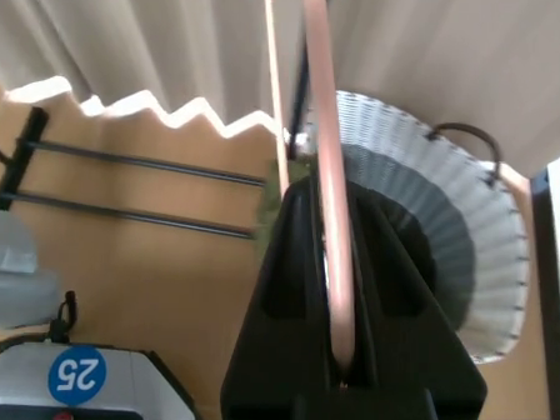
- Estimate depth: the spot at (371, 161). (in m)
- Its depth is about 0.886m.
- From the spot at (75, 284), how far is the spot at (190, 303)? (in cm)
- Around 27.8cm.
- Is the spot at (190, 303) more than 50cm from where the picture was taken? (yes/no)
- yes
